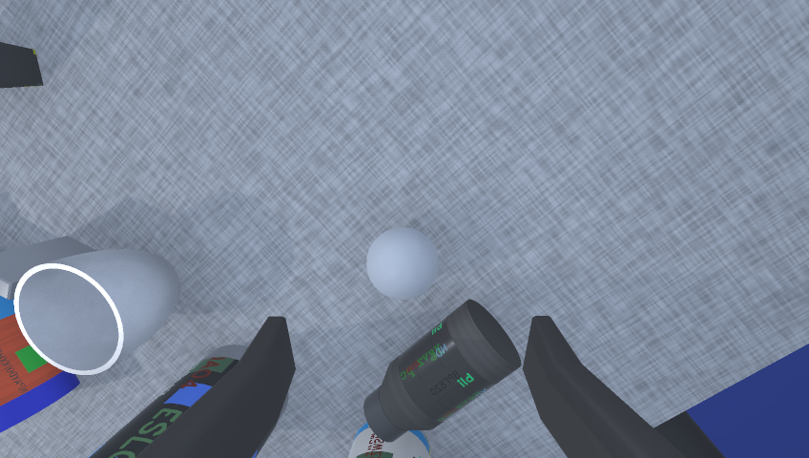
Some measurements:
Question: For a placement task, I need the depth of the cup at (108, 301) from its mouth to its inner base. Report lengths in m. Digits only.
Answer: 0.054

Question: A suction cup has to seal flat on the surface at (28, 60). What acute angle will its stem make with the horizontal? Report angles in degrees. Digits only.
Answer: 0

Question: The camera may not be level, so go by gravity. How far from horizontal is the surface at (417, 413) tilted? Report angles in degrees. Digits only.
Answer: 1

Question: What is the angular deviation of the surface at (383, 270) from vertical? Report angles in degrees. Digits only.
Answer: 68

